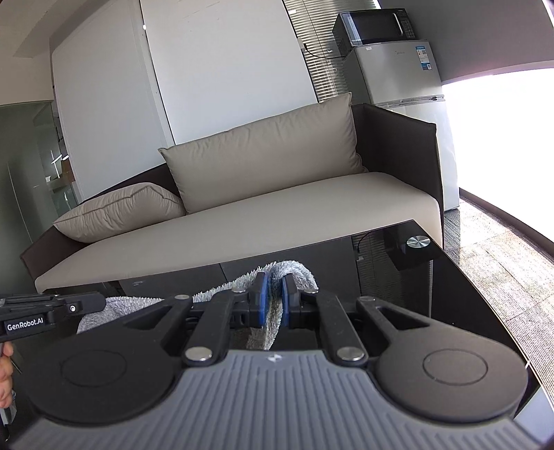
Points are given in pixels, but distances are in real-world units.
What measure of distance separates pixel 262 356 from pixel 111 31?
2297mm

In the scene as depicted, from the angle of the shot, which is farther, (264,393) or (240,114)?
(240,114)

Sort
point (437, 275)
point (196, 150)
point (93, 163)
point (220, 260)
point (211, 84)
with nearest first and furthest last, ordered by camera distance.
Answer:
point (437, 275), point (220, 260), point (196, 150), point (211, 84), point (93, 163)

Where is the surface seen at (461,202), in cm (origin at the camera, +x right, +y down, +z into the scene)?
(117.0, -11.2, 131.6)

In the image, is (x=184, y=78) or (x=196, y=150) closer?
(x=196, y=150)

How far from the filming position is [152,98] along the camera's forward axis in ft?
4.635

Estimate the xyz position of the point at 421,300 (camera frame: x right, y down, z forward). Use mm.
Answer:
(161, 90, 244)

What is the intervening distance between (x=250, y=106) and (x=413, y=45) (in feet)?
3.304

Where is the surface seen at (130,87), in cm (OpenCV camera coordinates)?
(-101.7, -92.2, 139.8)

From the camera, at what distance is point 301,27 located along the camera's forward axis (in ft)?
4.879

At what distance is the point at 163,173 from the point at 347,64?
1282 mm

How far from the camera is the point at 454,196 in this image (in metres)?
1.243

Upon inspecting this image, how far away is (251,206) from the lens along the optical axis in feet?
3.313

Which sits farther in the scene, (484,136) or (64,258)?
(64,258)

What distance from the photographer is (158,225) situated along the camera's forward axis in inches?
45.67

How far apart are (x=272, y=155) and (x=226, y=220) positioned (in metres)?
0.384

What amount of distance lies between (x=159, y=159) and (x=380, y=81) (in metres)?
1.415

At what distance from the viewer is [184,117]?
1.452 metres

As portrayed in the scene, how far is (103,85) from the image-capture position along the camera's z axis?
1397 mm

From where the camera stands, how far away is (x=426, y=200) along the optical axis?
611 millimetres

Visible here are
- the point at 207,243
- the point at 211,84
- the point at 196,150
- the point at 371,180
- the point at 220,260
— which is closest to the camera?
the point at 220,260

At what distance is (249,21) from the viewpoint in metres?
1.206

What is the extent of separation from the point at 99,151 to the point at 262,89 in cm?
130.6
